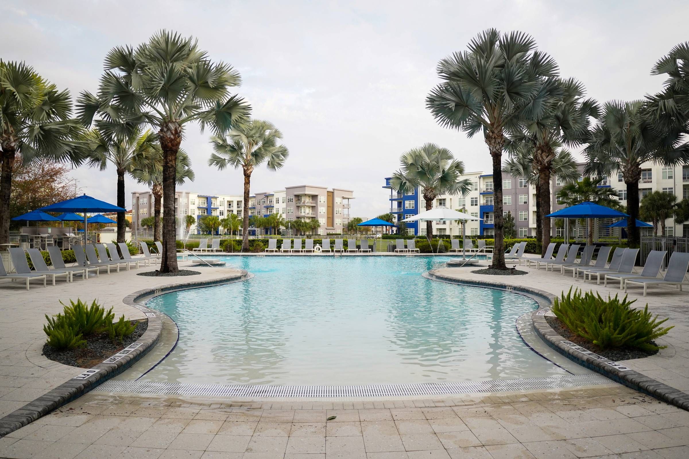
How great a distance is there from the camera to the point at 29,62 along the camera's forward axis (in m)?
13.6

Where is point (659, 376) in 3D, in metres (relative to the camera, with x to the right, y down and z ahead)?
(3.12, 1.46, 4.35)

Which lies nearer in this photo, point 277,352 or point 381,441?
point 381,441

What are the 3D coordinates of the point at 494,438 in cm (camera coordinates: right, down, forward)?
(108, 151, 315)

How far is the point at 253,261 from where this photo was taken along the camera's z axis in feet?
73.3

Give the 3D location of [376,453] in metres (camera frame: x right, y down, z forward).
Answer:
(0.21, 1.50, 2.94)

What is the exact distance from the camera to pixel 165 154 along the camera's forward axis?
572 inches

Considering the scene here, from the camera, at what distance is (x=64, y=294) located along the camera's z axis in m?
10.0

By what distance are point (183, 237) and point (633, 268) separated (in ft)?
204

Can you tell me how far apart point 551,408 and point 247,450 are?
2.57 metres

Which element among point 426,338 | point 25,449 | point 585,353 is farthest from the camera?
point 426,338

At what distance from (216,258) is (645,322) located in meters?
22.0

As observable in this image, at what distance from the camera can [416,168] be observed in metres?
28.7

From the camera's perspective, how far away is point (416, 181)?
29688 millimetres

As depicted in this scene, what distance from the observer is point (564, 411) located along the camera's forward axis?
372cm

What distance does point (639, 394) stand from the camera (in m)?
4.12

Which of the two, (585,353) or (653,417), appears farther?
(585,353)

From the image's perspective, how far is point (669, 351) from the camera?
524cm

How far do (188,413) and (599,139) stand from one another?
20.2m

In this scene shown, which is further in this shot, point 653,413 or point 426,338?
point 426,338

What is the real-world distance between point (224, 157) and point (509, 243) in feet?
62.7

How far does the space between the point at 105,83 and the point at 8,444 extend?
490 inches

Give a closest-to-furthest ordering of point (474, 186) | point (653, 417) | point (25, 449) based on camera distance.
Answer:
point (25, 449)
point (653, 417)
point (474, 186)
